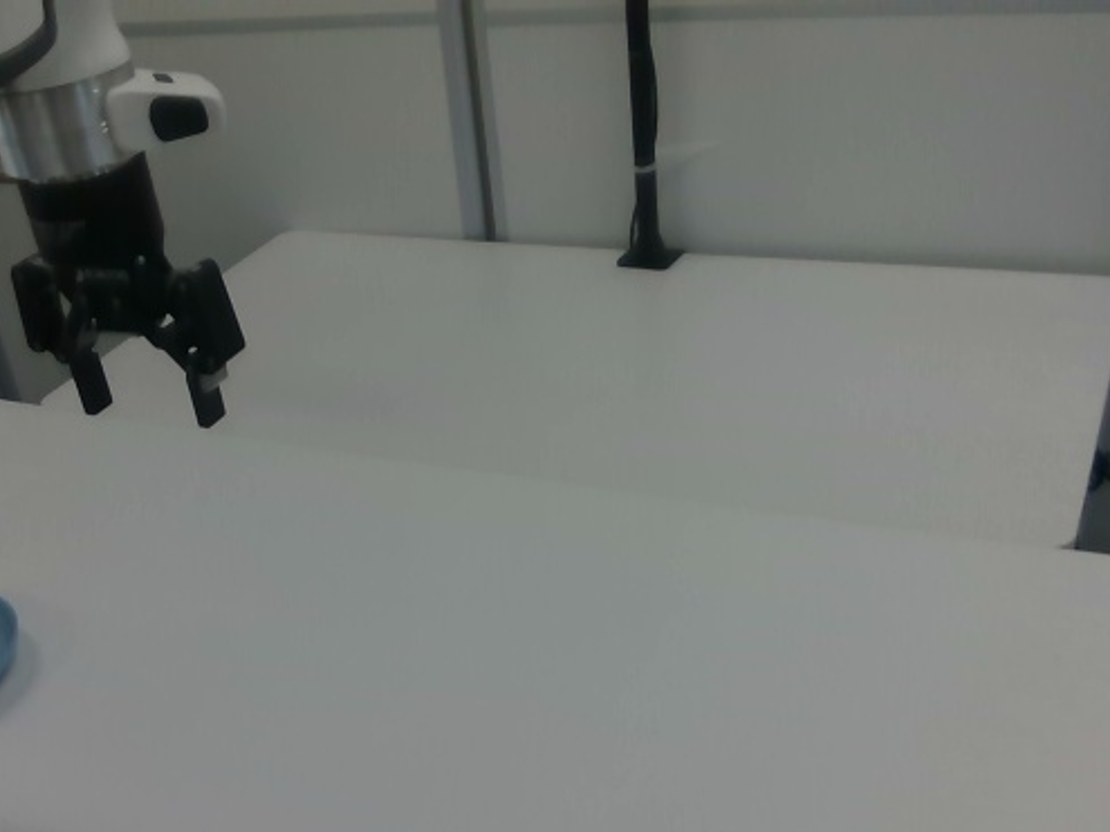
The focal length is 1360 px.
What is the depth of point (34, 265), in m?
0.851
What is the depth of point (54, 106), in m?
0.734
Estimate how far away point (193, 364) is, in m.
0.824
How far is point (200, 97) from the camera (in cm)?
76.8
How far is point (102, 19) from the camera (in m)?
0.741
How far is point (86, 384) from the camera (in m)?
0.882
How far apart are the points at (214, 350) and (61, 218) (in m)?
0.113
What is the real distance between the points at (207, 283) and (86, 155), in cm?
9.8
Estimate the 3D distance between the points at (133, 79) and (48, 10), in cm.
7.4
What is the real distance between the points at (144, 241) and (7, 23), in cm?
15.5
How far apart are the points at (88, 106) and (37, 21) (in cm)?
6.2
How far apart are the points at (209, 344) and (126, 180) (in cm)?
10.3
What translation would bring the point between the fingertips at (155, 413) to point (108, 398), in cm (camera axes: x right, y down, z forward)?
-3.6, -1.2, 2.2
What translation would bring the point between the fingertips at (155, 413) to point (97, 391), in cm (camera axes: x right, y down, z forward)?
-4.1, -1.6, 1.2
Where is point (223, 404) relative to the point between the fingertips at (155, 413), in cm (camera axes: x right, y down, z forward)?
4.8, -0.3, -2.9
